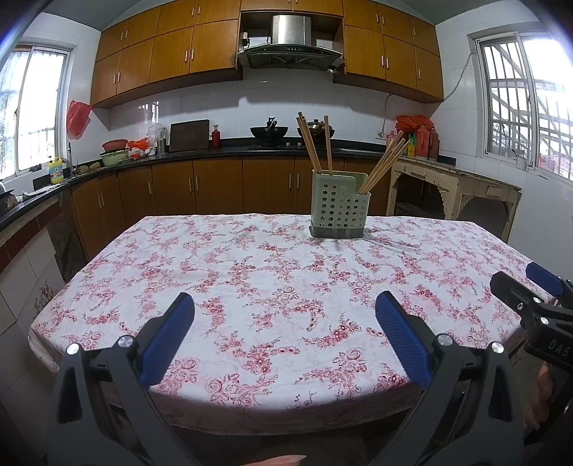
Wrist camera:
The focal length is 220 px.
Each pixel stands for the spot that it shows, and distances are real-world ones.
Length of the straight line joining the spot at pixel 218,150 and the spot at pixel 416,102? Answer in a sentence.
I get 2.20 m.
Give me the range from the camera to the spot at pixel 218,150. Tell me briefly.
About 1.67 m.
Guess how far the spot at pixel 297,194 is from the lens. Tell me briefly.
1.65 m.
Say the depth of the spot at pixel 416,102. Answer in a sentence.
I'd say 1.84 m.
Depth-wise, which is further back, the spot at pixel 254,261 or the spot at pixel 166,222? Answer in a sentence.
The spot at pixel 166,222 is more distant.
